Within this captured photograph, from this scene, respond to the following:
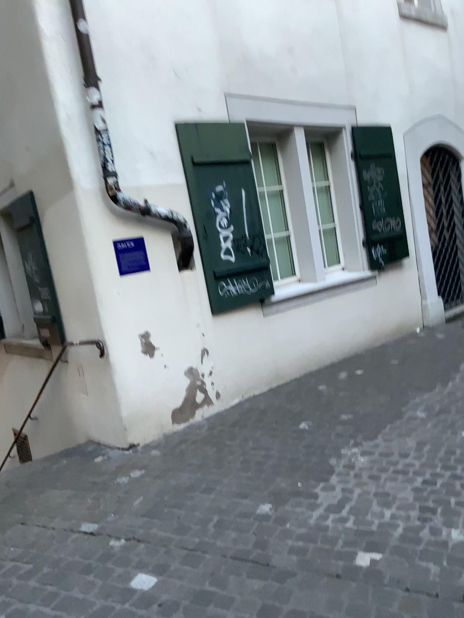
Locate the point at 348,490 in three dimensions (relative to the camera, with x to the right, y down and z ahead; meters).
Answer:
(0.63, 1.02, 2.78)

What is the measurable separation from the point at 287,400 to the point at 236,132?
2496mm

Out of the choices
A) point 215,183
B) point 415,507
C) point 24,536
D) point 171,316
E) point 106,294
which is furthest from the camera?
point 215,183

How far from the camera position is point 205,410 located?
176 inches

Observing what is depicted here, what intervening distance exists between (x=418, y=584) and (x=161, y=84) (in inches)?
155

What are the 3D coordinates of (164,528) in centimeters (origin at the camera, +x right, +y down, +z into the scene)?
(-34, 116, 263)

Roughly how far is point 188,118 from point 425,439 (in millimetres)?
3183

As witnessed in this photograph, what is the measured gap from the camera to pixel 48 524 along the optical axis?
2.89 metres

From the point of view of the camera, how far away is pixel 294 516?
2574mm

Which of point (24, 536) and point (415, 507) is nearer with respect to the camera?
point (415, 507)

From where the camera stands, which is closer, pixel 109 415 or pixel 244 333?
pixel 109 415

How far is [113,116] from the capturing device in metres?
3.98

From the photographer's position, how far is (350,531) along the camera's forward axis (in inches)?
94.1

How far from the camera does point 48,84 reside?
374 centimetres

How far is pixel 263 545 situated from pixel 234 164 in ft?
11.2

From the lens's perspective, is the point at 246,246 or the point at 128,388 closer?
the point at 128,388

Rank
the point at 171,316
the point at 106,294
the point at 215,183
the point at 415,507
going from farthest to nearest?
1. the point at 215,183
2. the point at 171,316
3. the point at 106,294
4. the point at 415,507

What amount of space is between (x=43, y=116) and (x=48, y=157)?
300mm

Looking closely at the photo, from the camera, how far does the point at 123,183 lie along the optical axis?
13.2ft

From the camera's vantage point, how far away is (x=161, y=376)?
417 centimetres

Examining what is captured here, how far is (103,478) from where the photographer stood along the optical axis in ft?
11.3

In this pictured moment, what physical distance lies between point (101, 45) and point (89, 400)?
2.82 m

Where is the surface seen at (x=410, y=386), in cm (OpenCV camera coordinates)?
(151, 70, 430)
